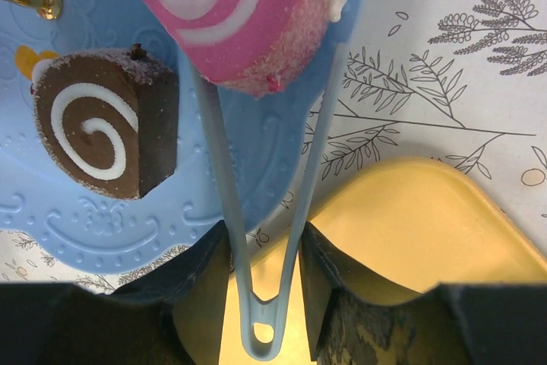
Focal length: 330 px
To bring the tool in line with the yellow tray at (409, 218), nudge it right.
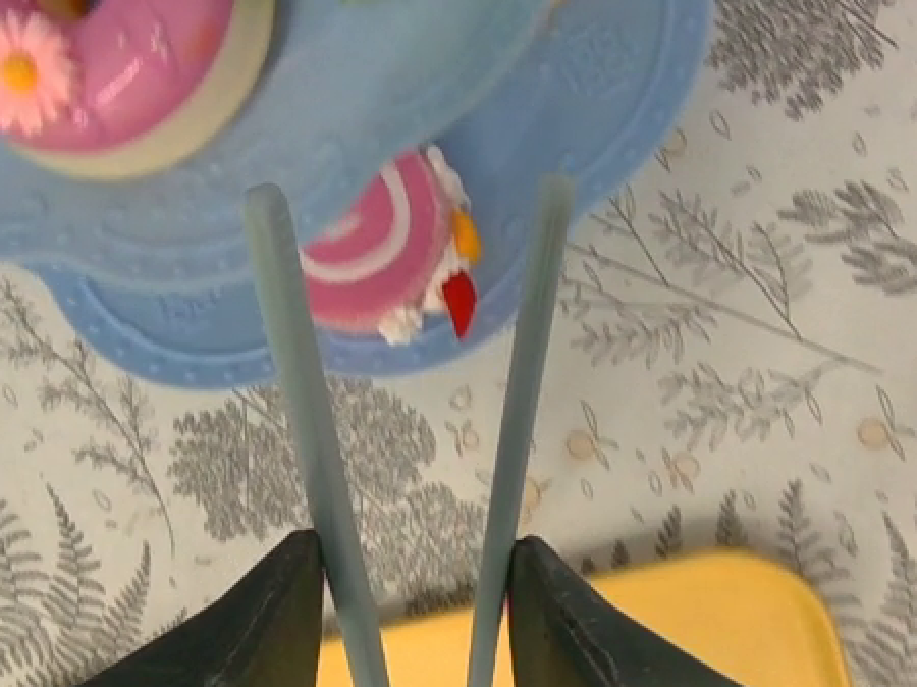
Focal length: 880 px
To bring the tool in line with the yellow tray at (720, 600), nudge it right.
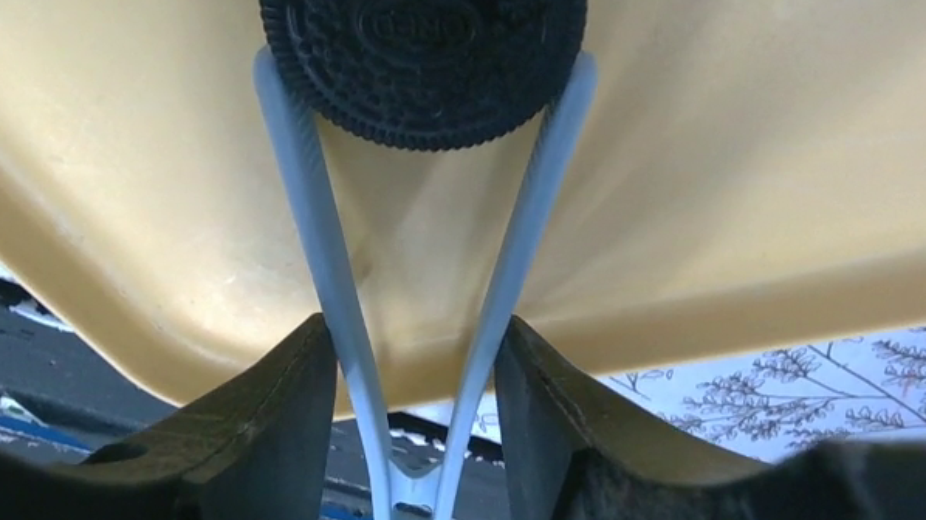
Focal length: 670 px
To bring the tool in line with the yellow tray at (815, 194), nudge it right.
